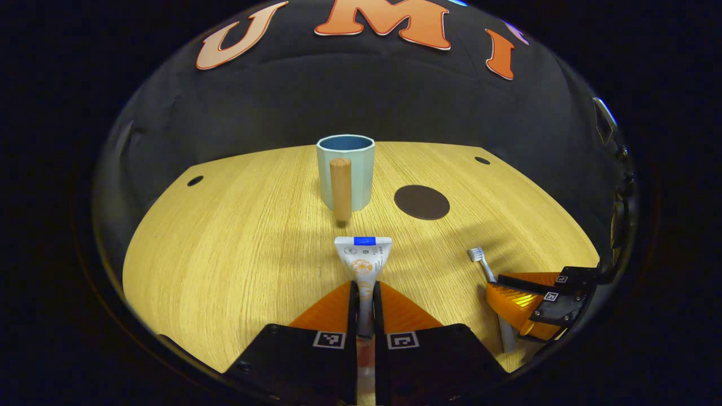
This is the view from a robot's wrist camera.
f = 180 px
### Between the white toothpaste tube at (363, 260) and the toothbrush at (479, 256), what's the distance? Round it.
about 18 centimeters

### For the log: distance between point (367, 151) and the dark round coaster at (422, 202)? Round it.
about 15 centimeters

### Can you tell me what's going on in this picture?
Two grippers with orange fingers are over a wooden table, one holding a white tube and the other a toothbrush, with a pale blue cup and a dark disc nearby.

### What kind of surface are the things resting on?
A pale wooden tabletop.

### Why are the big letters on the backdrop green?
They're orange, not green.

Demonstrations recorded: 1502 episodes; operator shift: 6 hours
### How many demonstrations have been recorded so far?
So far, 1502 episodes have been recorded.

